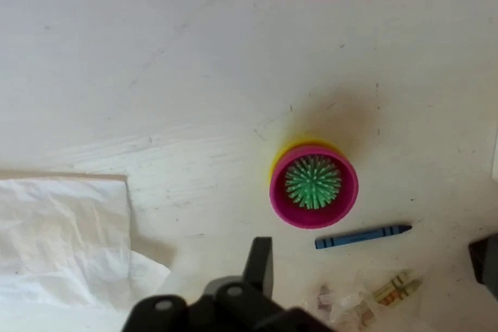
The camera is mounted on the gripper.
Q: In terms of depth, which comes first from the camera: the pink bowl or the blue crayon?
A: The pink bowl.
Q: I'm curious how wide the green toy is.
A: Around 3.8 cm.
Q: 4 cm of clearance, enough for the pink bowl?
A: No.
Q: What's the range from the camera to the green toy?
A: Around 26.8 cm.
